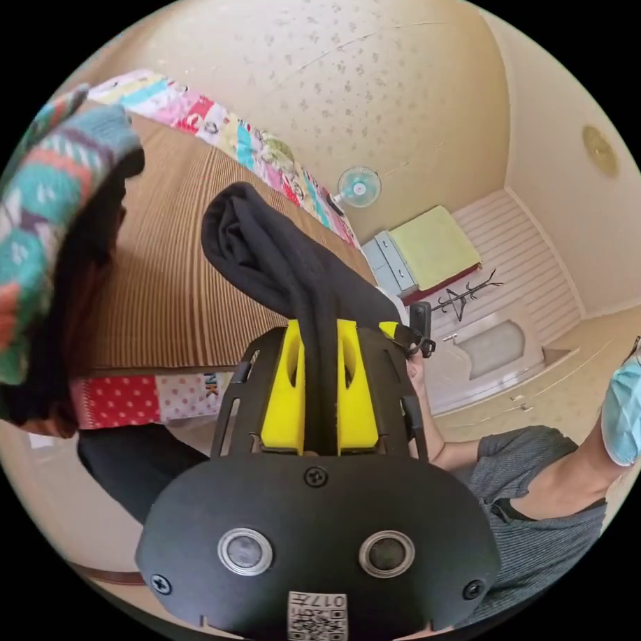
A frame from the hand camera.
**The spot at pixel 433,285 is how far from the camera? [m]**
2.39

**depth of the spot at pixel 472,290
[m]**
2.24

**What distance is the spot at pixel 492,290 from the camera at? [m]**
2.16

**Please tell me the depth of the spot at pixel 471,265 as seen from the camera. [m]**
2.13

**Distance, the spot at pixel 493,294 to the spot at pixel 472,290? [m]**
0.38

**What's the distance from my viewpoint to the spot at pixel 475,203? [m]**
2.35

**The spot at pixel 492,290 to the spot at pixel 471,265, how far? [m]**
0.54

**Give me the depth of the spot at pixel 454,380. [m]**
2.32

